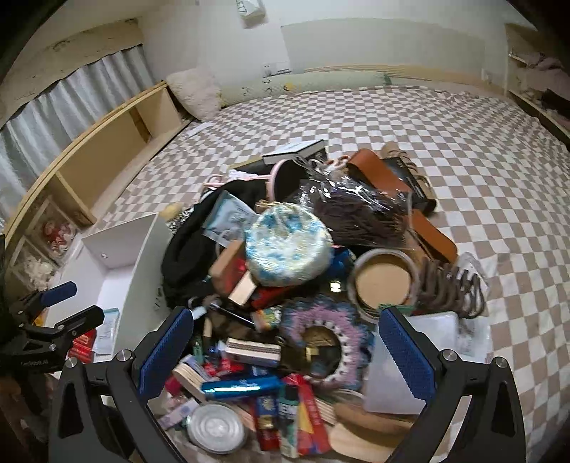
The z-distance from the camera to the blue-flowered round pouch is twenty-three centimetres.
The blue tube sits eighteen centimetres from the camera.
The Euclidean distance from the blue-flowered round pouch located at (x=288, y=249) to the blue tube located at (x=242, y=386) measures fifteen centimetres.
For the blue-flowered round pouch, the width is nine centimetres.
